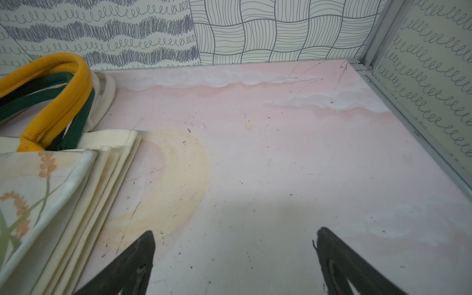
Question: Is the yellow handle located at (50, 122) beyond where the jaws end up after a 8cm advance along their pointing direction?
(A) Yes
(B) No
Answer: (A)

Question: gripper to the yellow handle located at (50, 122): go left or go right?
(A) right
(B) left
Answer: (B)

